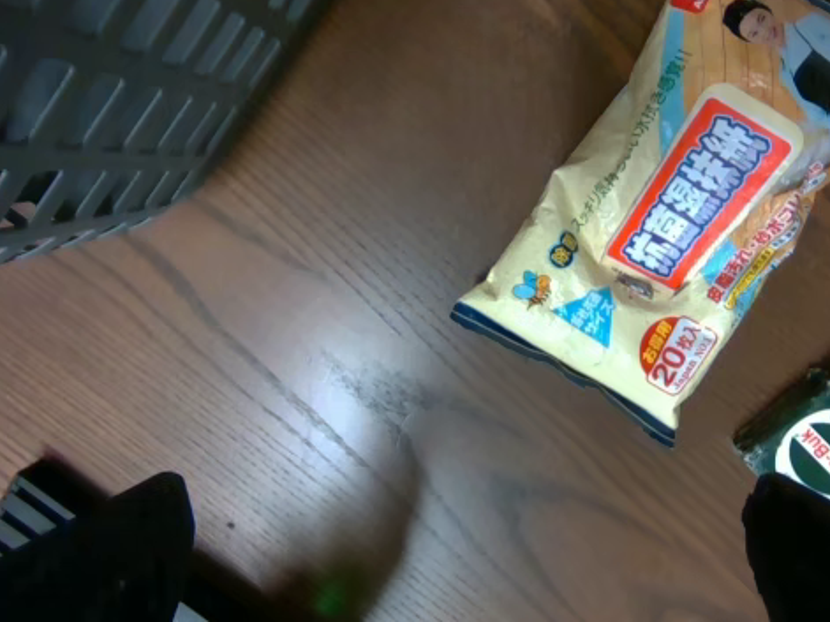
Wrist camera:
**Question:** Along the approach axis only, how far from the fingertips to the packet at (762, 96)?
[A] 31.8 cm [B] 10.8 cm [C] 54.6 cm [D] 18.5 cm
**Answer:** D

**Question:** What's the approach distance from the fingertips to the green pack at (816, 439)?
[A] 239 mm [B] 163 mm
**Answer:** B

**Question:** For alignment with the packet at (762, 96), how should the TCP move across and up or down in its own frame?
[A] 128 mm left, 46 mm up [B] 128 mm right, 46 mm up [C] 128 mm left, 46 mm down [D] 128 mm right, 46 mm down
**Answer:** B

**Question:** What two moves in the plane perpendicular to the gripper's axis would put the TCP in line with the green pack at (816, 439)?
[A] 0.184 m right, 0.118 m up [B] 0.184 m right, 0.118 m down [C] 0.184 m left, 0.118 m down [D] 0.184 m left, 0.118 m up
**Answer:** B

